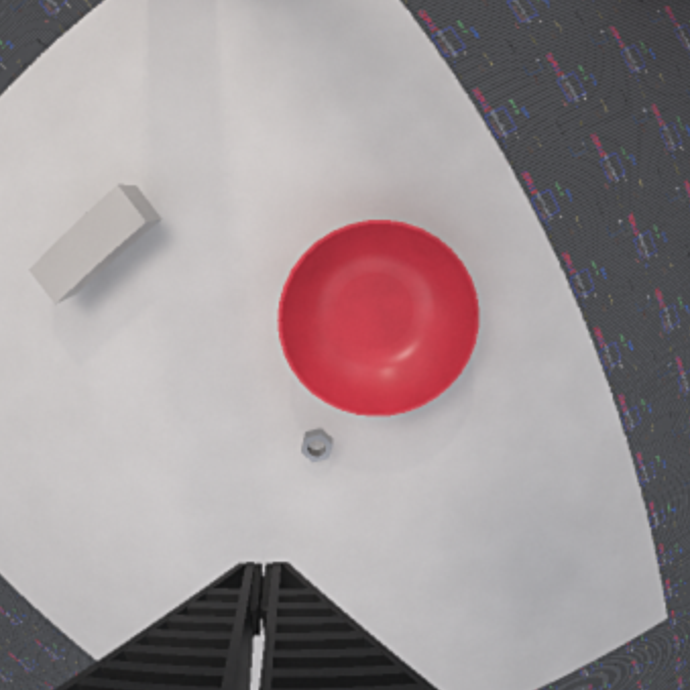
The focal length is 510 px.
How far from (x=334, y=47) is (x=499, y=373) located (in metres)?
0.312

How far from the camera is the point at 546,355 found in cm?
45.1

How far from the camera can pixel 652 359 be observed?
1.311 metres

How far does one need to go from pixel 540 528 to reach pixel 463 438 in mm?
153

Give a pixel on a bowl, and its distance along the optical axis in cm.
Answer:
(377,318), 43.0 cm

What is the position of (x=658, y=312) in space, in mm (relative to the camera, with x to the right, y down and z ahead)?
(882, -124, 1271)

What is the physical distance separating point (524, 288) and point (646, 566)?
0.412m

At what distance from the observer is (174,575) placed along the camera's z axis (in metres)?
0.502

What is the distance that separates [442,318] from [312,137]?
0.591 ft

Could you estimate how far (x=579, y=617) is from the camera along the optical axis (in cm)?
55.7

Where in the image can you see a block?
[94,241]

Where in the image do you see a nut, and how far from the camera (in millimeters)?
[316, 452], 460 millimeters

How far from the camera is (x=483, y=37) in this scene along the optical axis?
105.9 cm

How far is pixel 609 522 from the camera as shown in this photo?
0.512 m

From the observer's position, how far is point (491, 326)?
1.446ft

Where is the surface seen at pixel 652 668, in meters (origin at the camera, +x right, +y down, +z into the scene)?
(1.496, 1.418, 1.759)

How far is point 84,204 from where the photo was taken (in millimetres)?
389
